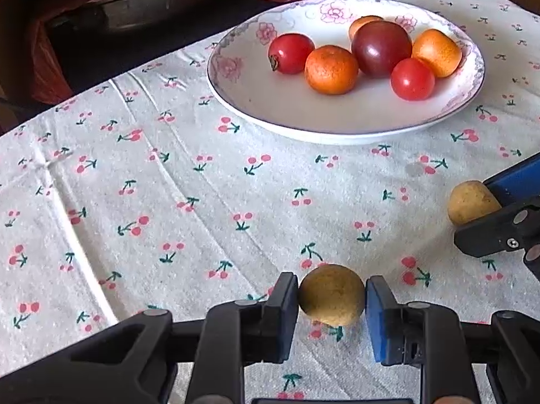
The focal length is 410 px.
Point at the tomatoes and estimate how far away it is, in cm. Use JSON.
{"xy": [413, 78], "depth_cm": 24.6}
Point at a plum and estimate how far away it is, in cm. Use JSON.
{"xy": [381, 48], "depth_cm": 25.8}
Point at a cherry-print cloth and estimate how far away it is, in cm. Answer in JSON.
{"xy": [196, 203], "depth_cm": 21.6}
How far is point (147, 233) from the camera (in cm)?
20.2
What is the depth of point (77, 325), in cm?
16.2
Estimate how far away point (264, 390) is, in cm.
14.7
